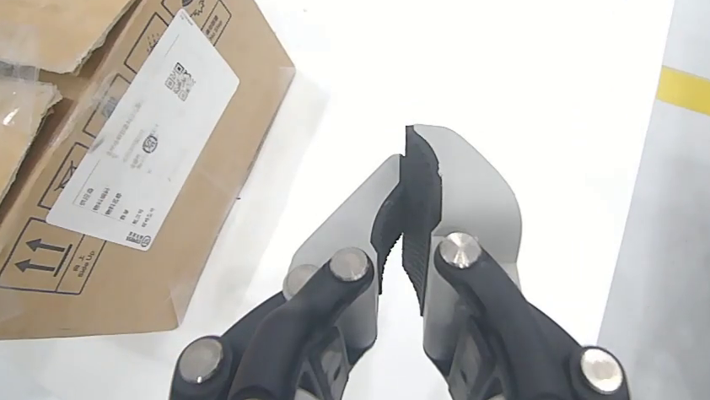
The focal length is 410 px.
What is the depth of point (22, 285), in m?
0.18
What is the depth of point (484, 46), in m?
0.36
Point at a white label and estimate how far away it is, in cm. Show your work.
Location: (123, 190)
Edges: (94, 236), (213, 47)
Size in the image = sqrt((213 - 94)^2 + (236 - 47)^2) = 223 px
Real size: about 12.9 cm
Depth = focal length * real size / size in the image = 410 * 12.9 / 223 = 23.7 cm
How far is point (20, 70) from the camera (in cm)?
19.0
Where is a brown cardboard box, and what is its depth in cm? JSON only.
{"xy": [29, 10], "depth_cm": 20.5}
